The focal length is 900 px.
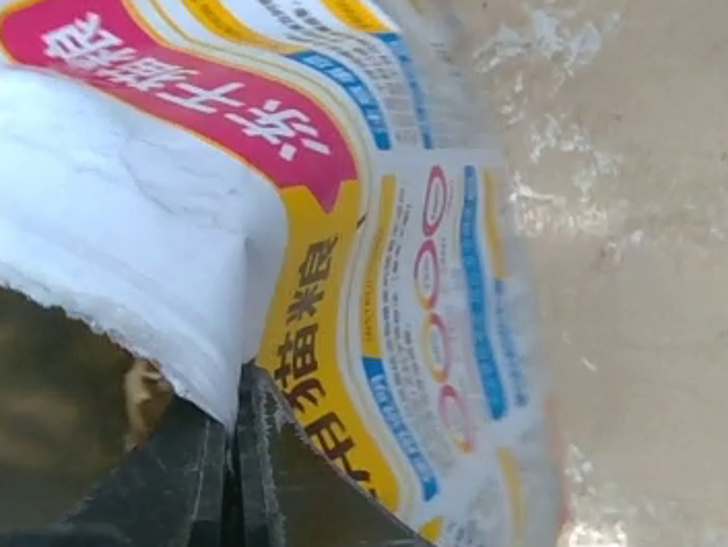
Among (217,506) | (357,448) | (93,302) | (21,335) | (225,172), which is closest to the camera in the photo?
(217,506)

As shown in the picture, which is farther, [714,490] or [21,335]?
[714,490]

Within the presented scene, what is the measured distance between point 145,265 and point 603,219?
0.386m

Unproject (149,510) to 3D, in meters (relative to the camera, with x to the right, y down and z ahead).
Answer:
(-0.020, 0.023, 0.083)

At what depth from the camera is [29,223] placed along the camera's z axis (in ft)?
0.421

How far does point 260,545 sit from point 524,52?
43.6 centimetres

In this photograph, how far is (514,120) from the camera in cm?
48.2

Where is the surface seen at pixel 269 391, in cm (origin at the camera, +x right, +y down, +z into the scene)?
(-1.4, 1.6, 12.5)

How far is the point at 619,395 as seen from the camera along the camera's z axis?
484 millimetres

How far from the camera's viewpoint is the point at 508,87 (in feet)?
1.580

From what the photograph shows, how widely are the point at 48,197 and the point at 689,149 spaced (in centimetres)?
41.0

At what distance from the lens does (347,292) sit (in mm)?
181

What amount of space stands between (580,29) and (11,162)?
39.7 cm

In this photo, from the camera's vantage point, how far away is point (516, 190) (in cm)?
48.3

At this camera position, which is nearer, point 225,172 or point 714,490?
point 225,172

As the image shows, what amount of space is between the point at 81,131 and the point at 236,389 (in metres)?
0.052

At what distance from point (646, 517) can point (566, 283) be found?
12.8 cm

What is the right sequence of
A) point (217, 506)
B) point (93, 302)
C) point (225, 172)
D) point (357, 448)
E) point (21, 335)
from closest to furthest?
point (217, 506) < point (93, 302) < point (225, 172) < point (357, 448) < point (21, 335)

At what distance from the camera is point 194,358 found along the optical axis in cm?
12.2

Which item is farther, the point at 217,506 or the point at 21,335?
the point at 21,335

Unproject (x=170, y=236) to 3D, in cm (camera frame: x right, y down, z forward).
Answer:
(-3.0, -0.6, 13.3)

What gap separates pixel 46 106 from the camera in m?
0.144

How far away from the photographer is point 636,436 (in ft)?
1.589
